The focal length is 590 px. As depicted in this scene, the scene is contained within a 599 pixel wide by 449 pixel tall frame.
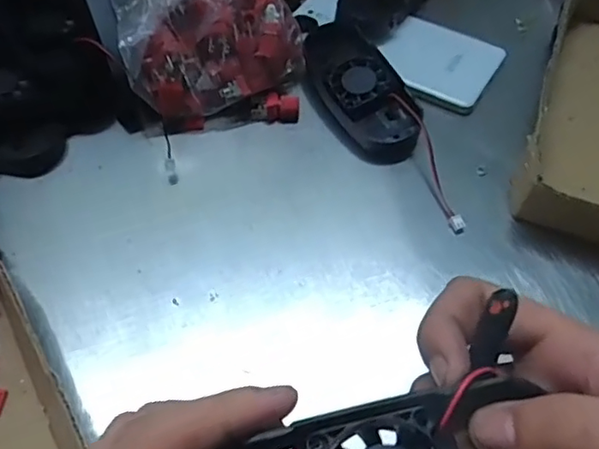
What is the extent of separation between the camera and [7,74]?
1.237 ft

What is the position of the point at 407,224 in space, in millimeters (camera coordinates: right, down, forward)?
(65, 0, 355)

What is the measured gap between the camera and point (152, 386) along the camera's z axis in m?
0.285

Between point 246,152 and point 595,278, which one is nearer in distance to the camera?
point 595,278

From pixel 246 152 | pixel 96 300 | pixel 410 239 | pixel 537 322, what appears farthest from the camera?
pixel 246 152

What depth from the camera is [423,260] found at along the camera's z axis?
1.117ft

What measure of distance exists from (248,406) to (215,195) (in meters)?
0.213

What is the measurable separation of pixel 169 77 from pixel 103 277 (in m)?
0.138

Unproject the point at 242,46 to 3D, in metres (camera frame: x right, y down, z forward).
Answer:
(-0.038, -0.117, 0.387)

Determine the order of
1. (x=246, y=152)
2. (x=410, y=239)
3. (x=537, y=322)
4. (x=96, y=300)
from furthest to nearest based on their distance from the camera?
1. (x=246, y=152)
2. (x=410, y=239)
3. (x=96, y=300)
4. (x=537, y=322)

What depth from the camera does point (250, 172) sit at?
15.15 inches

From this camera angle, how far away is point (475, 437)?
0.591ft

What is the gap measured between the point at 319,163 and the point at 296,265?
8.1 centimetres

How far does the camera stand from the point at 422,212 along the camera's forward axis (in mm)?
360

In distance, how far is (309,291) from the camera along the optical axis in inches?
12.89

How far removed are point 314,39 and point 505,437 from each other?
349 millimetres

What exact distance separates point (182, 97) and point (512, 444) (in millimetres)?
294

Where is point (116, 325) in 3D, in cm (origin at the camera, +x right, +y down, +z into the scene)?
(-9.7, 5.3, 30.7)

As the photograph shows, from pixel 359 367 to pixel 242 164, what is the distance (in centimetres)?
15.7

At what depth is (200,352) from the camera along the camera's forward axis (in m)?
0.303

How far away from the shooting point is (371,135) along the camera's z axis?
0.394 metres

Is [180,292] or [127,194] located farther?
[127,194]

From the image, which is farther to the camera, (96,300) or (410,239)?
(410,239)
